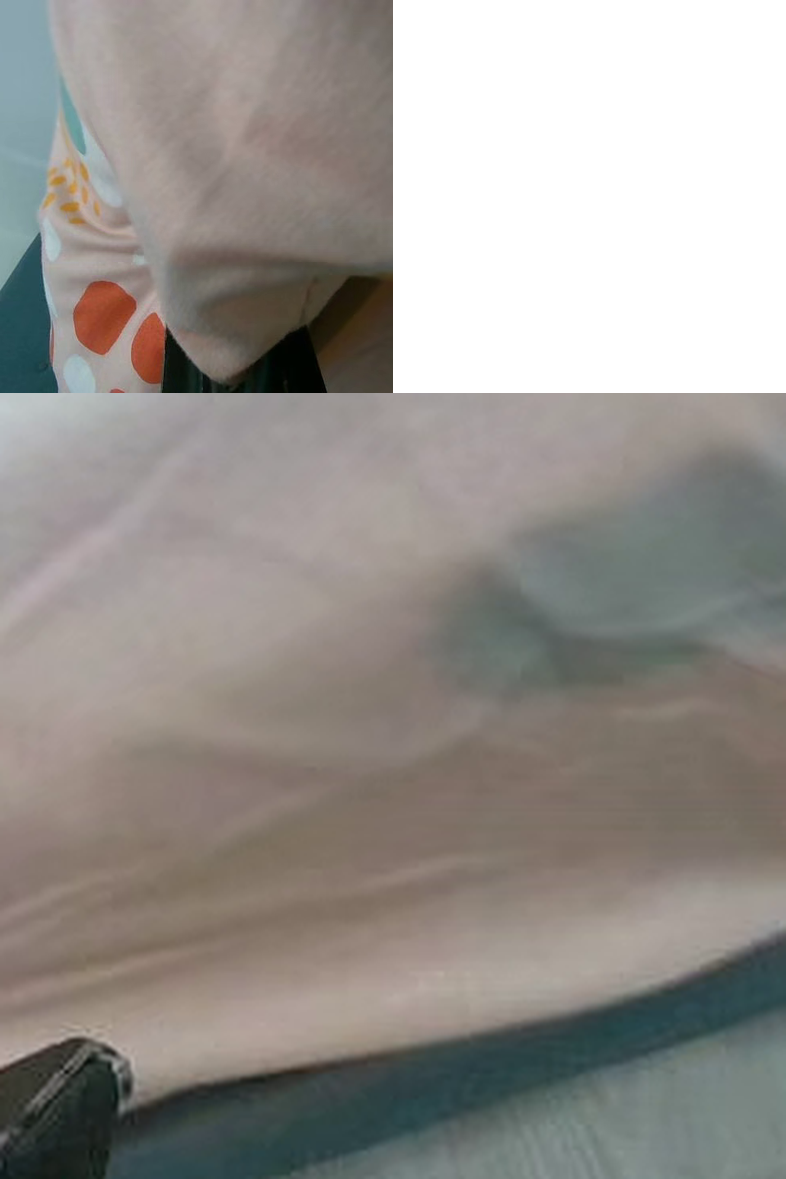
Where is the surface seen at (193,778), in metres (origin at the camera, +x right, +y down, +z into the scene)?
(-0.030, -0.001, 0.200)

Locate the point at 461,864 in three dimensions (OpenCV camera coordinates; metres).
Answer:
(0.013, 0.015, 0.238)

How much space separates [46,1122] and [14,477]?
0.321ft

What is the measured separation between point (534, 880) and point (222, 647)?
3.71 inches

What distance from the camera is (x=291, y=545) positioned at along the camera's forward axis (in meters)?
0.167

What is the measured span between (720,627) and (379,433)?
0.207 feet

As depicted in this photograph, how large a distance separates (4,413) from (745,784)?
13.7 centimetres

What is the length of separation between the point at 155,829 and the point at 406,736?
0.044m

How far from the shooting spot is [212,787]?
203 millimetres

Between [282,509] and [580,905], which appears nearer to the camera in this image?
[282,509]

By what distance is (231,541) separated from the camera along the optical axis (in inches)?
6.55

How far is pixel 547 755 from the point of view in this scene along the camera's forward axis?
8.37 inches

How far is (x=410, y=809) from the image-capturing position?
21.9cm

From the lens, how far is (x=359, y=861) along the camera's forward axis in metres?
0.231

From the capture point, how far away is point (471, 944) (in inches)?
10.49

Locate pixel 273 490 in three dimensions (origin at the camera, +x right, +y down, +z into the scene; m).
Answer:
(-0.014, -0.035, 0.161)

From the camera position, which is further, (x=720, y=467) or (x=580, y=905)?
(x=580, y=905)

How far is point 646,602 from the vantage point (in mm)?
185

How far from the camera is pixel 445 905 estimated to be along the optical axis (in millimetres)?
252

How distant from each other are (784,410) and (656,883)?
11.9 cm
